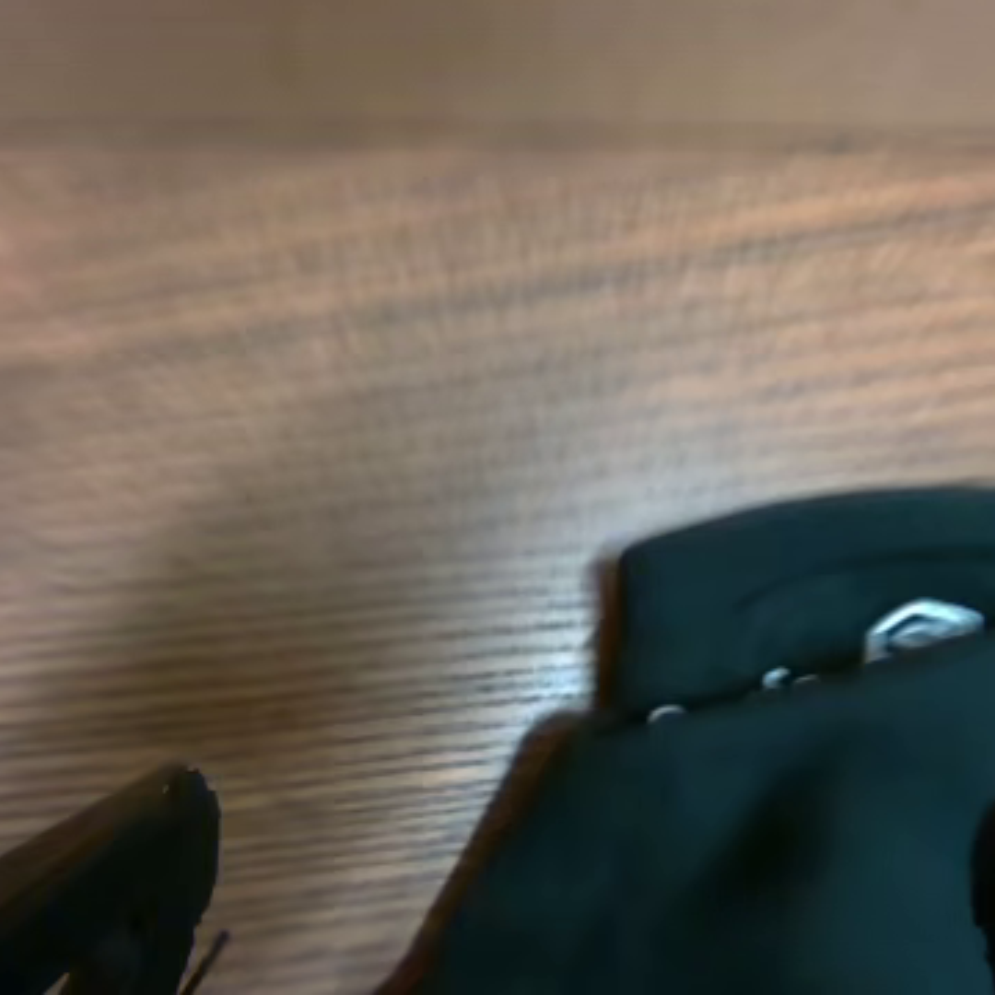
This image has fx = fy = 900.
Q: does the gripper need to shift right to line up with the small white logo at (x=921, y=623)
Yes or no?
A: Yes
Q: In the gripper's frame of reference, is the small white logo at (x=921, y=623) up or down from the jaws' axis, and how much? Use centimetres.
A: 2.1 centimetres down
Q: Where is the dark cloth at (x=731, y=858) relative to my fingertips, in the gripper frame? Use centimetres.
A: 2.2 centimetres to the right, 4.7 centimetres down, 3.7 centimetres forward
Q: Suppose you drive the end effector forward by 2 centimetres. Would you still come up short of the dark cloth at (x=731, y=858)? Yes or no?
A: Yes
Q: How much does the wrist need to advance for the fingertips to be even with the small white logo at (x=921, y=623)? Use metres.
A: 0.068 metres
